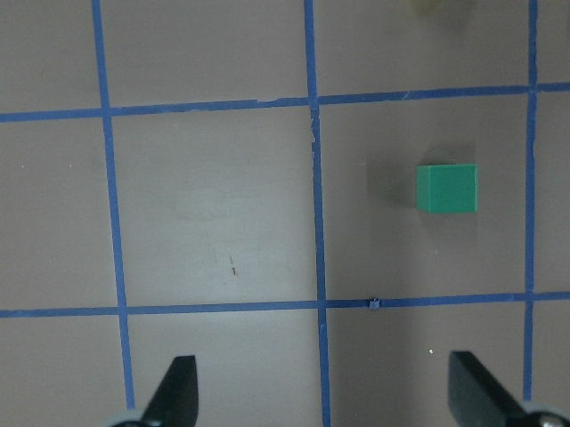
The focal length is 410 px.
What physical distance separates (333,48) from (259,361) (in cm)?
37.5

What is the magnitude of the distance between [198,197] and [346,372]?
0.902 ft

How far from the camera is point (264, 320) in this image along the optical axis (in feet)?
1.623

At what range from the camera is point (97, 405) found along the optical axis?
1.688 ft

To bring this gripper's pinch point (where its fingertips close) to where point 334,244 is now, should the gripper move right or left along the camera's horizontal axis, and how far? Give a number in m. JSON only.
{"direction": "right", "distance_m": 0.042}

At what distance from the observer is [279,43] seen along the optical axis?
0.460m

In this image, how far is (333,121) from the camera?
0.467m

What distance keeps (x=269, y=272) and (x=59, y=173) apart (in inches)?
10.77

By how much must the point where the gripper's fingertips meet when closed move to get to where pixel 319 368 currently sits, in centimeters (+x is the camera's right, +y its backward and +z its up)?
(2.6, -33.8, -12.8)

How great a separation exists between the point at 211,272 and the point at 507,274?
0.344 metres

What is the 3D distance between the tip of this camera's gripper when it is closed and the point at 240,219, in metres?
0.334

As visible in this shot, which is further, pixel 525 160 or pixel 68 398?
pixel 68 398

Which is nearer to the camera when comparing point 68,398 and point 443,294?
point 443,294

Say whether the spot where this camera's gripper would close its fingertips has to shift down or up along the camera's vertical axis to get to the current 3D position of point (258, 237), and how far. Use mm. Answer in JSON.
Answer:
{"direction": "up", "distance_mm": 31}

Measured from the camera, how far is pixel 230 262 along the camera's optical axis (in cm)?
48.9

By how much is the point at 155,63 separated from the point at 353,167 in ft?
0.831

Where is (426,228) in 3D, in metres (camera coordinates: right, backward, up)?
(0.159, -0.475, -0.015)

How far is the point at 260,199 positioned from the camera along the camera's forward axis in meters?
0.479

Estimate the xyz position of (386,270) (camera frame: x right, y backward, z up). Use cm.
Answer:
(11.6, -48.2, -6.5)

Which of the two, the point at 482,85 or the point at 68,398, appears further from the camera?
the point at 68,398

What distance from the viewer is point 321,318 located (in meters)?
0.492

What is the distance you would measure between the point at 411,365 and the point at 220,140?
0.349m

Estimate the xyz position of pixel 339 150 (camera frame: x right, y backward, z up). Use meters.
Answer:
(0.060, -0.470, 0.073)

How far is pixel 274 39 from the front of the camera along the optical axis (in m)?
0.460

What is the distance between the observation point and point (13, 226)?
49.4cm
